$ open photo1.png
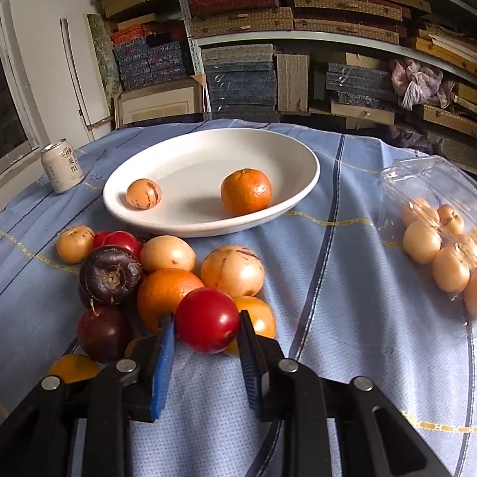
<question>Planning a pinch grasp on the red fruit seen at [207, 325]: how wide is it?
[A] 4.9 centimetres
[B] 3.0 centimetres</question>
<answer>[B]</answer>
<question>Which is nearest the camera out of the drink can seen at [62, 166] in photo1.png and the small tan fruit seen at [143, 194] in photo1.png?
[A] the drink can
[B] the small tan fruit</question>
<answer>[B]</answer>
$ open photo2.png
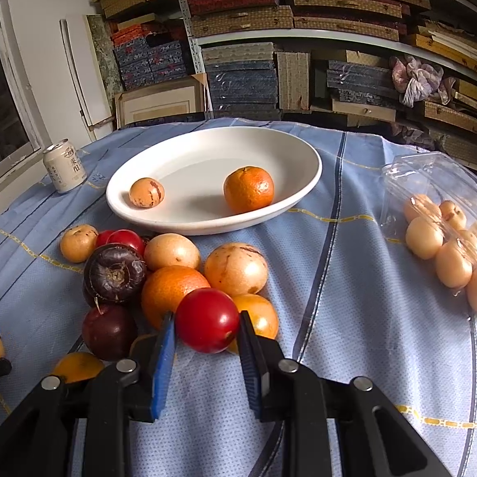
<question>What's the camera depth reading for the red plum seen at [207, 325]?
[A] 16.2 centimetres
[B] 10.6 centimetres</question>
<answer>[B]</answer>
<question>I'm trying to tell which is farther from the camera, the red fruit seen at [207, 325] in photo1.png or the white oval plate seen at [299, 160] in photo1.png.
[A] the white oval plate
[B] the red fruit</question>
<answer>[A]</answer>
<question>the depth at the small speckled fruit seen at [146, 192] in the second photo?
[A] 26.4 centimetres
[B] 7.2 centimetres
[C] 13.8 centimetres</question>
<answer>[A]</answer>
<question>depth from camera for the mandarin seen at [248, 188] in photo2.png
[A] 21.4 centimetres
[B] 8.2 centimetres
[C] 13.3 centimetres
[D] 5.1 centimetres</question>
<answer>[A]</answer>
